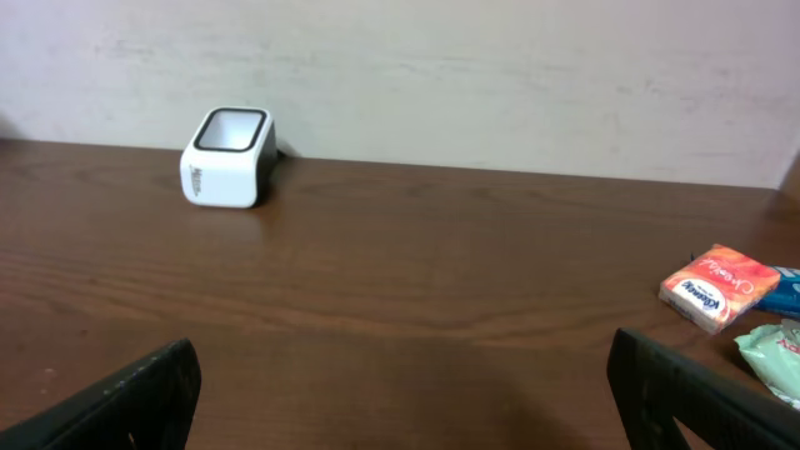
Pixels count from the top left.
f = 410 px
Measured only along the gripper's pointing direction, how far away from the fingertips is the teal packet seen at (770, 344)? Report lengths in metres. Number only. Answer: 0.155
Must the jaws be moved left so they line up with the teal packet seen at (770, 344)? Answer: Nope
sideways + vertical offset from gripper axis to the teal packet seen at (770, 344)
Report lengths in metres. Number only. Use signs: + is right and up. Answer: 0.265, -0.126
